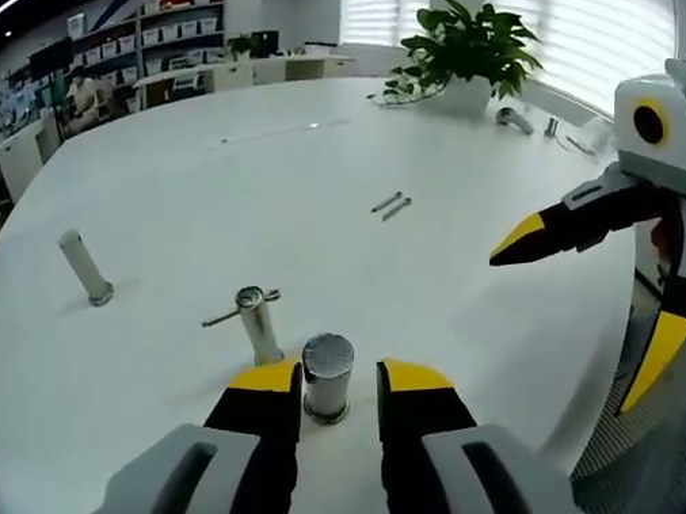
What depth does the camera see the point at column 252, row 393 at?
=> Approximately 80 millimeters
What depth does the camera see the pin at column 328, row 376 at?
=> Approximately 97 millimeters
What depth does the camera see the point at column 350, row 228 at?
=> Approximately 267 millimeters
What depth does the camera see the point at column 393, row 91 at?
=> Approximately 622 millimeters
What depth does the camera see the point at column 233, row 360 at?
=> Approximately 162 millimeters
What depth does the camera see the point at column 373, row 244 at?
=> Approximately 252 millimeters
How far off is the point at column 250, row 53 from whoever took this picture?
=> Approximately 2590 millimeters
